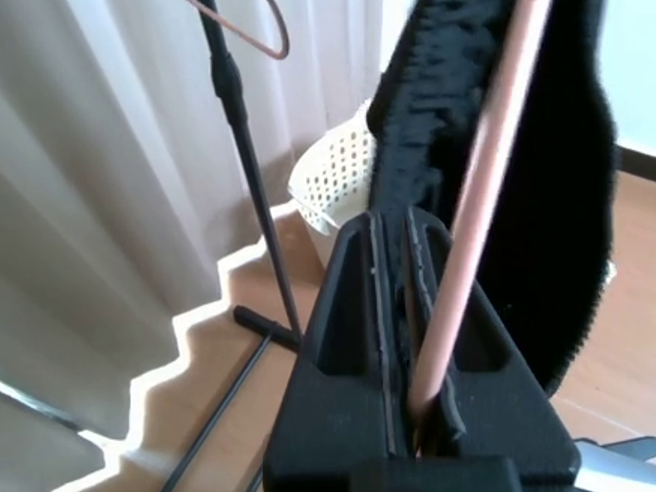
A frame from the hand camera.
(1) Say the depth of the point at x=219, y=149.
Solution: 43.2 inches or so.
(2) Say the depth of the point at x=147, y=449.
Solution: 44.7 inches or so.
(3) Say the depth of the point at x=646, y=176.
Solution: 58.8 inches or so.
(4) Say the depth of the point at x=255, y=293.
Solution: 53.4 inches or so.
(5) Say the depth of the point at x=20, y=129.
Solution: 28.1 inches or so.
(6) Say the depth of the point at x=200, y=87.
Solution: 37.7 inches or so.
